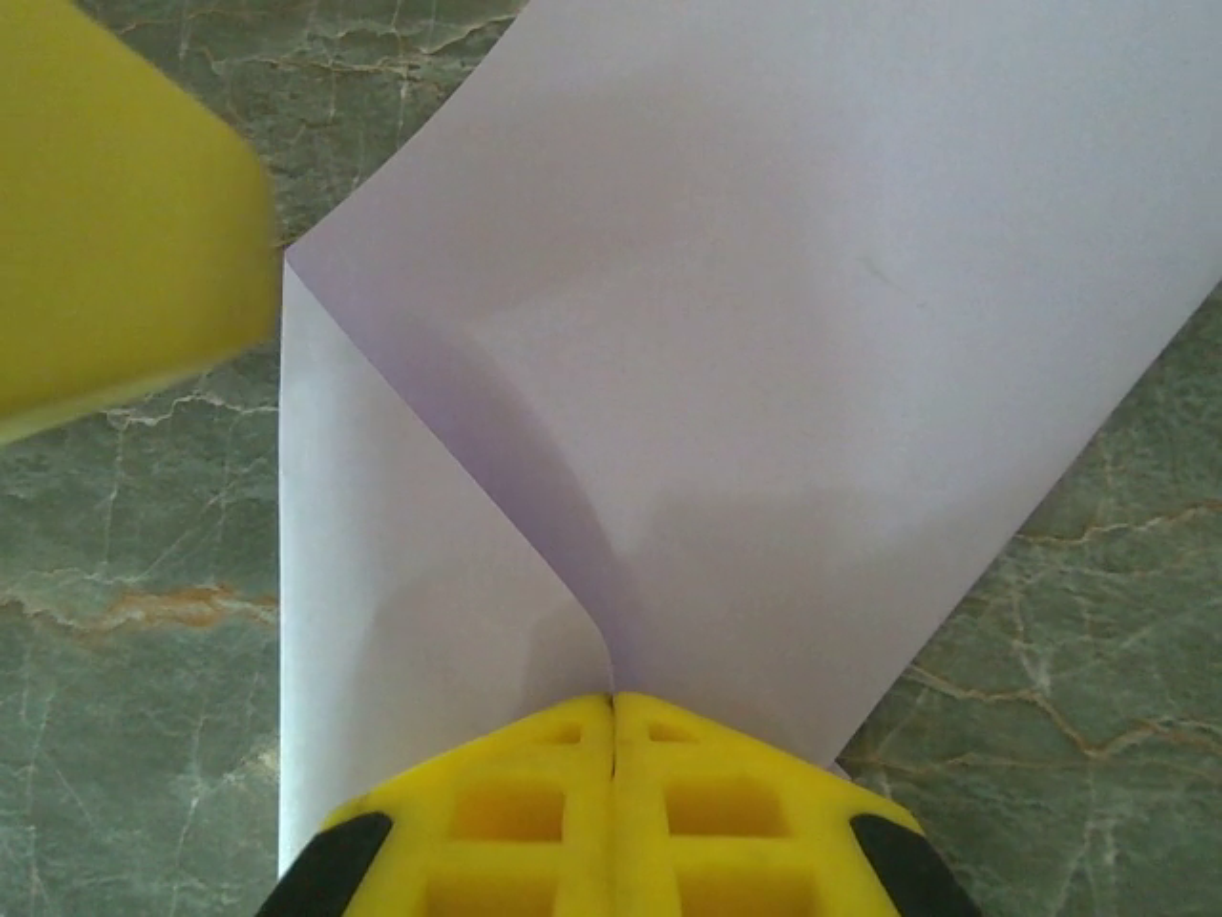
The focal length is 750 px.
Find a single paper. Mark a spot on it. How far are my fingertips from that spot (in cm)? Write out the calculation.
Where the fingertips would meet: at (621, 733), depth ≈ 9.3 cm
Single paper: at (764, 363), depth ≈ 9.8 cm
Forward = object depth − fingertip depth = 9.8 − 9.3 = 0.5 cm
Right of the fingertips ≈ 1.9 cm
Down from the fingertips ≈ -4.7 cm
Distance = √(forward² + right² + down²) = √(0.5² + 1.9² + (-4.7)²) = 5.1 cm
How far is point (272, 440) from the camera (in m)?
0.11
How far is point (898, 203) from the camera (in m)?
0.10
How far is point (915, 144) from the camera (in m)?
0.10
